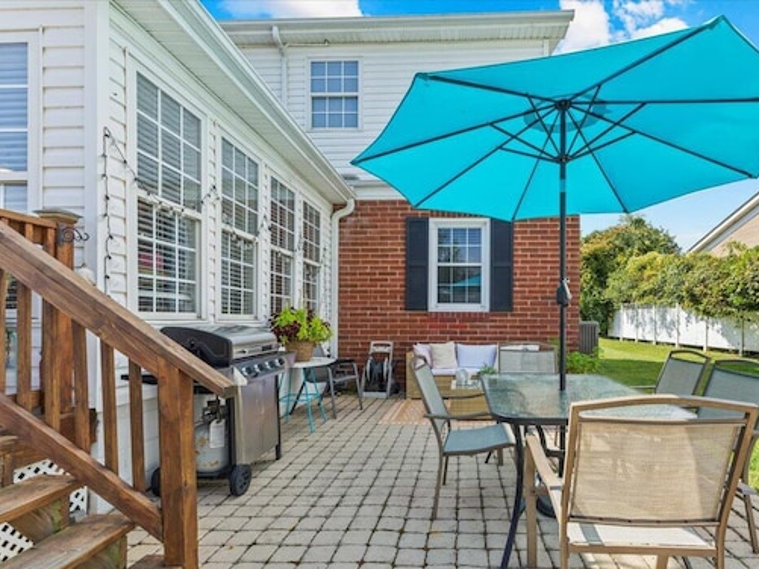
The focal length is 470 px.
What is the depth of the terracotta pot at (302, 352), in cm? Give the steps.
Opposite edges: (284, 346), (316, 346)
Actual size ~ 34.7 cm
Size in pixels = 316 - 284 = 32 px
Distance = focal length * actual size / size in pixels = 470 * 34.7 / 32 = 509.7 cm
